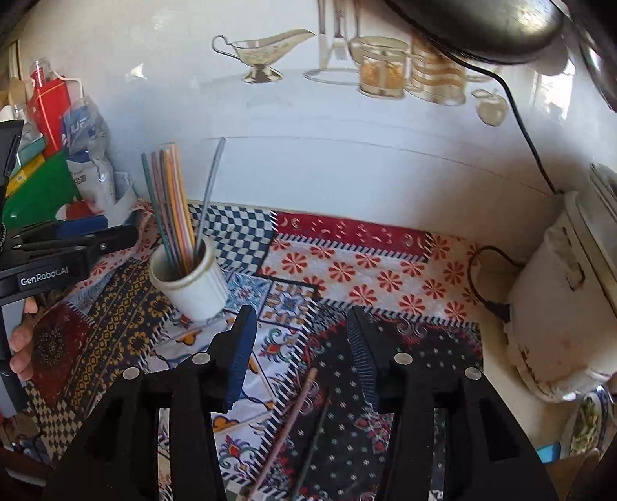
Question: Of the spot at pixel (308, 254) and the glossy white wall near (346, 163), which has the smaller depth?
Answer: The glossy white wall near (346, 163).

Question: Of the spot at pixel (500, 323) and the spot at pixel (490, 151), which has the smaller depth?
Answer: The spot at pixel (490, 151).

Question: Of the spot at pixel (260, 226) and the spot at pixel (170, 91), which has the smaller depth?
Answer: The spot at pixel (170, 91).

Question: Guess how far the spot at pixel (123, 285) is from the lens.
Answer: 35.1 cm.

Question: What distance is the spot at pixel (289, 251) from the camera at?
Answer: 38.8 cm.

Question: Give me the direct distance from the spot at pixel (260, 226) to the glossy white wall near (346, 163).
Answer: 18.7 cm.

